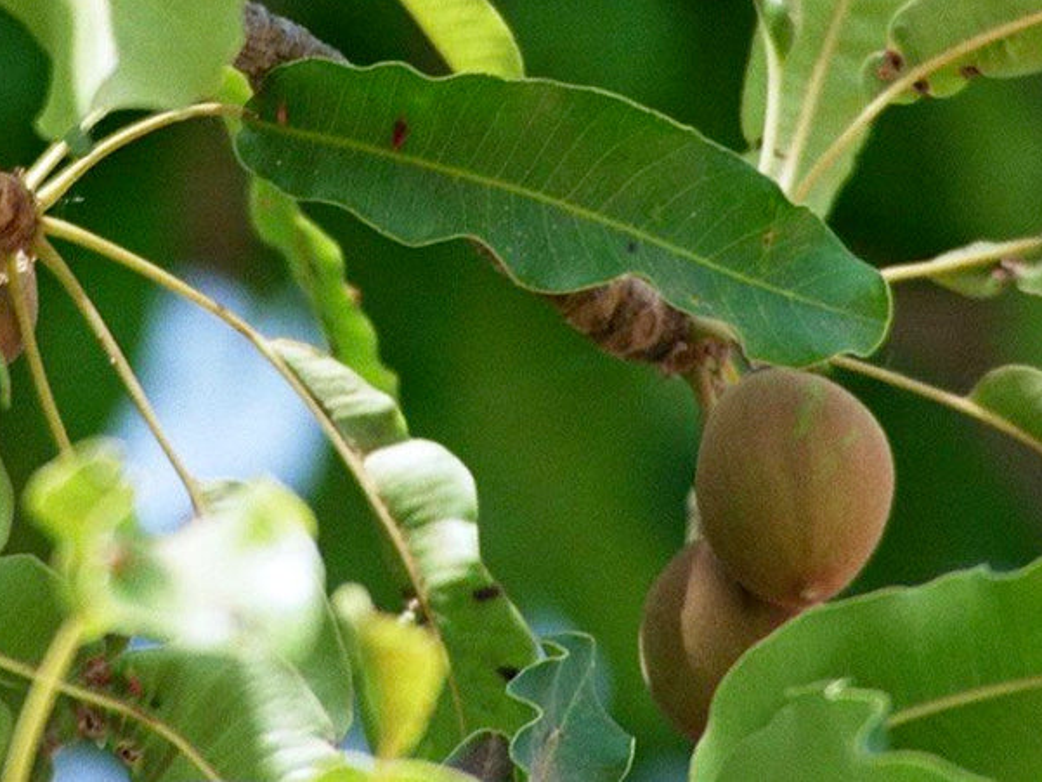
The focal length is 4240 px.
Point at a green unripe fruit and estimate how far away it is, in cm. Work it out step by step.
Pixel: (794, 484)
Edge pixels: (782, 368), (805, 606)
Apparent size = sqrt((805 - 782)**2 + (606 - 368)**2) = 239 px
True size ~ 4.5 cm
Depth = focal length * true size / apparent size = 4240 * 4.5 / 239 = 79.8 cm
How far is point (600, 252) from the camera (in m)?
0.785
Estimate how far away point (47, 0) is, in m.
0.646
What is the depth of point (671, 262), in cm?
78.4
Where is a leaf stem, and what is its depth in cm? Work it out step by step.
Pixel: (118, 366)
Edge pixels: (42, 238), (205, 510)
Apparent size = sqrt((205 - 42)**2 + (510 - 238)**2) = 317 px
True size ~ 6.1 cm
Depth = focal length * true size / apparent size = 4240 * 6.1 / 317 = 81.6 cm
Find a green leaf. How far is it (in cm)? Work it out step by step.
Pixel: (566, 198)
Edge pixels: (255, 96), (885, 295)
Apparent size = sqrt((885 - 255)**2 + (295 - 96)**2) = 661 px
True size ~ 12.3 cm
Depth = focal length * true size / apparent size = 4240 * 12.3 / 661 = 78.9 cm
